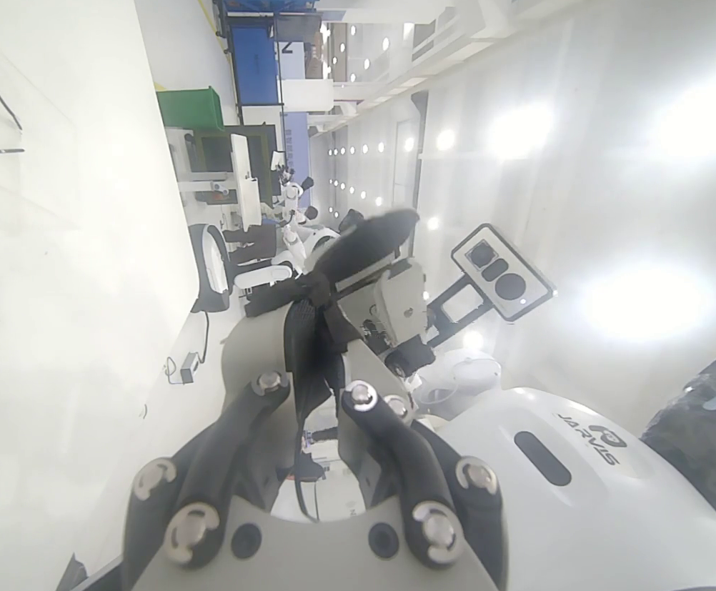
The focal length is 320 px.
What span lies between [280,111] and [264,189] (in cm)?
375.8

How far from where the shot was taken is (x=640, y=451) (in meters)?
0.38

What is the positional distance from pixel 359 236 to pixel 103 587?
64.2cm

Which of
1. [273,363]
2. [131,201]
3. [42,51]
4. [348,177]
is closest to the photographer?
[273,363]

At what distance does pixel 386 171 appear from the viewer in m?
7.22

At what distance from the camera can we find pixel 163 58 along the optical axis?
8.420 ft

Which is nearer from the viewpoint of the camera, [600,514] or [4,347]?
[4,347]

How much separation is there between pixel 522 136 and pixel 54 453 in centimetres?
592.2

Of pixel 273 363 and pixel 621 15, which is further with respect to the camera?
pixel 621 15

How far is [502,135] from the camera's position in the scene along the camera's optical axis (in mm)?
5221

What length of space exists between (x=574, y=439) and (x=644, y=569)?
0.377ft

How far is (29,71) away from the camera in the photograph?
26.6 cm

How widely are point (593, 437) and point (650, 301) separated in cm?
476.1

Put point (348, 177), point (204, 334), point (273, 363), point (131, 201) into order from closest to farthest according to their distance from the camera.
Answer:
point (273, 363) < point (131, 201) < point (204, 334) < point (348, 177)

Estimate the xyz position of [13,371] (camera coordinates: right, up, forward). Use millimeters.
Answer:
(-257, -56, 207)

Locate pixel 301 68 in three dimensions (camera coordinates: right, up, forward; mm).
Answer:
(-1076, 4040, 5880)

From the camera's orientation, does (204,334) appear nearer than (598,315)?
Yes

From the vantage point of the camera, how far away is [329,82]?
6244mm

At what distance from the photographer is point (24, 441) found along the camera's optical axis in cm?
20.6

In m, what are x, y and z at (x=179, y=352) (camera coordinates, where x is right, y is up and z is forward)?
(-1.373, -0.436, 2.258)

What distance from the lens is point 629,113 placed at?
4.14 metres

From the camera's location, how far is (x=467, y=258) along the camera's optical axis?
0.812ft

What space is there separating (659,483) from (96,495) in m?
0.56
